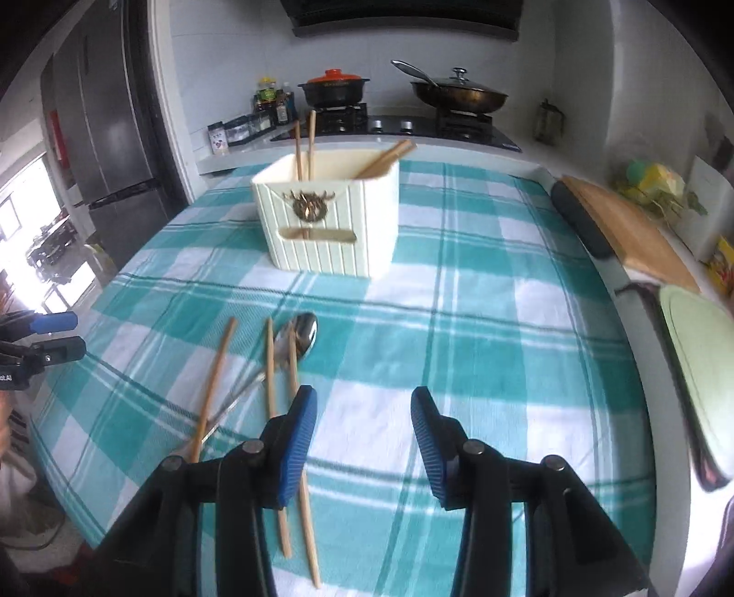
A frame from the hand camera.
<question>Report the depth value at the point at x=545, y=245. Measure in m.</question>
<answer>That's 0.376 metres.</answer>
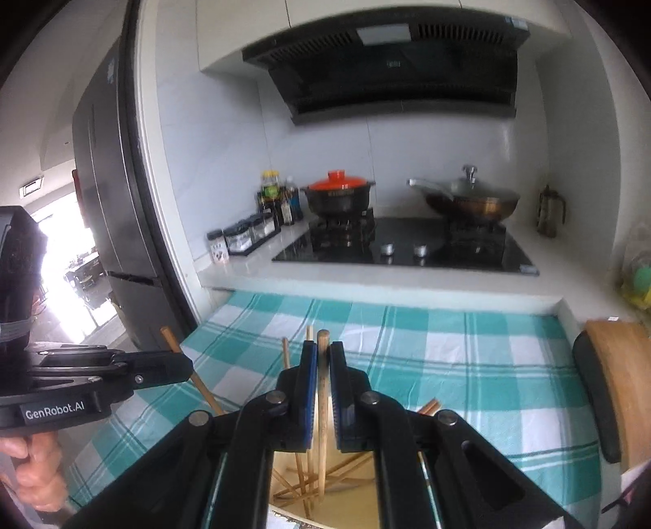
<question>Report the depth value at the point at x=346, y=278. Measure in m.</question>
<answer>That's 0.587 metres.</answer>
